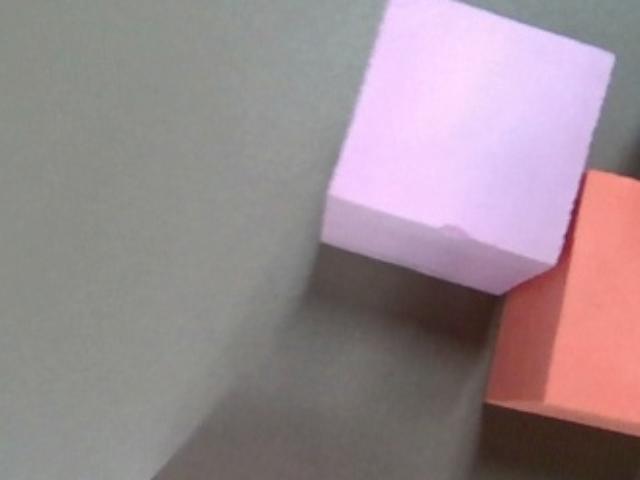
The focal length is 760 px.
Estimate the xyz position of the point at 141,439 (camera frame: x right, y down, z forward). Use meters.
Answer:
(-0.057, 0.064, 0.239)

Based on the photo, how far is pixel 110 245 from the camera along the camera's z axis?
25.0cm

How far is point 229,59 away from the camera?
0.264 m

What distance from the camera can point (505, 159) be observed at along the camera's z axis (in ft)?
0.644

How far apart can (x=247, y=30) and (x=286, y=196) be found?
5.8 centimetres

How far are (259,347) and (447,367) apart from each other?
0.203 feet

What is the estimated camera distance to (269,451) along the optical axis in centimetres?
23.9

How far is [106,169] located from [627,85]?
179mm

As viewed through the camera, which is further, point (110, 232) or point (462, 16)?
point (110, 232)

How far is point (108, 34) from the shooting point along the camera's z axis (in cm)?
26.4

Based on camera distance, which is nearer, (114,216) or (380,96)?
(380,96)

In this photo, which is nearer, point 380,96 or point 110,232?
point 380,96

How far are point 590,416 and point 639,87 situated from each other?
12.9cm

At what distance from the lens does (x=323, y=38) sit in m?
0.266

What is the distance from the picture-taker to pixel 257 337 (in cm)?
24.6

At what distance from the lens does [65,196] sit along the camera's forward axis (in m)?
0.253

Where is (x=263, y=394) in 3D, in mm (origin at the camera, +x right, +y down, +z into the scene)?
(-18, 50, 242)

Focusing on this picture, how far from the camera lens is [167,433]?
0.239 m

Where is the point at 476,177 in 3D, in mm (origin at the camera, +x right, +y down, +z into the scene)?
(40, -16, 195)

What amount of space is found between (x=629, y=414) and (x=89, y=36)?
206mm

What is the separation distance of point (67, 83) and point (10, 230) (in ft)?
0.171
